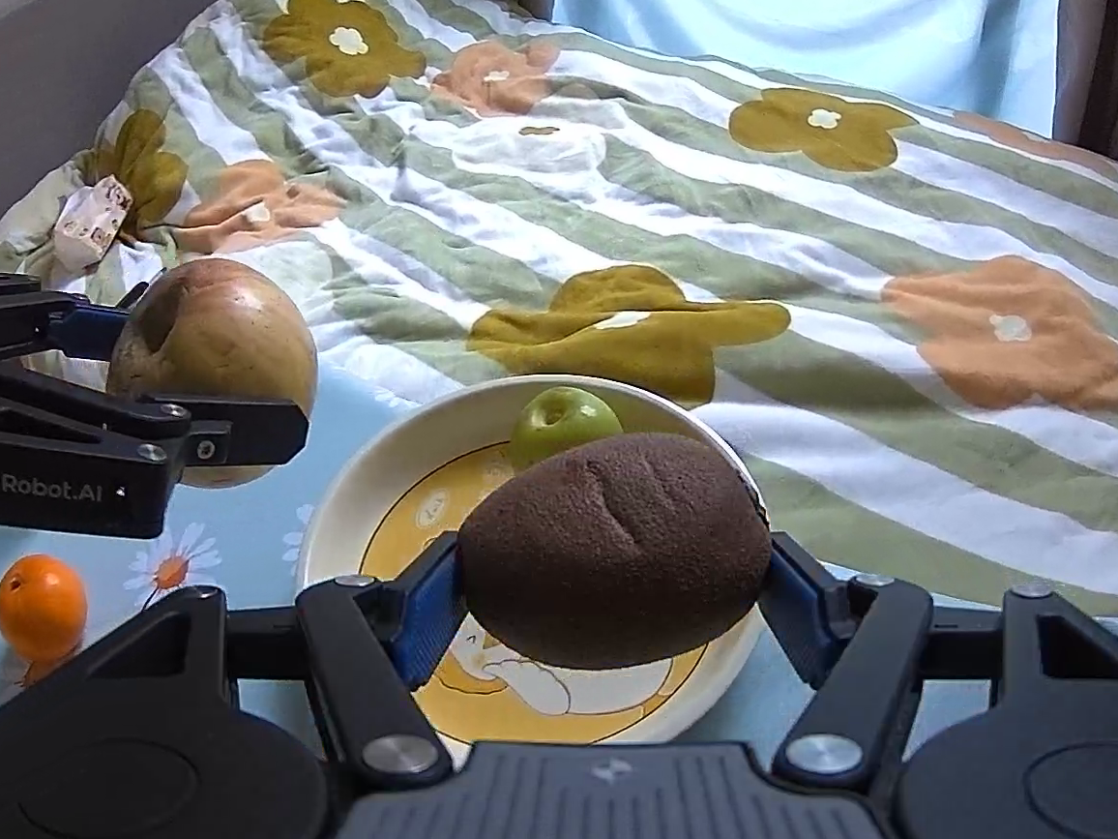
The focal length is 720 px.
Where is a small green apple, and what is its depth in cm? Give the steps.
Location: (566, 422)
Opposite edges: (510, 439), (605, 402)
Size in pixels = √((605 - 510)² + (439 - 402)²) = 102 px
True size ≈ 4.5 cm
Distance from the camera = focal length × true size / size in pixels = 720 × 4.5 / 102 = 31.8 cm
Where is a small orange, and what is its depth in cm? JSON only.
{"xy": [40, 606], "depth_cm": 25.9}
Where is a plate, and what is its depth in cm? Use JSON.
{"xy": [338, 501], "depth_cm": 31.3}
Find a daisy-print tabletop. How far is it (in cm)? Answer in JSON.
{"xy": [233, 535], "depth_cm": 33.7}
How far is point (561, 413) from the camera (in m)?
0.322
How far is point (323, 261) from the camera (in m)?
0.847
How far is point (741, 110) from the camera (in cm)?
104.5
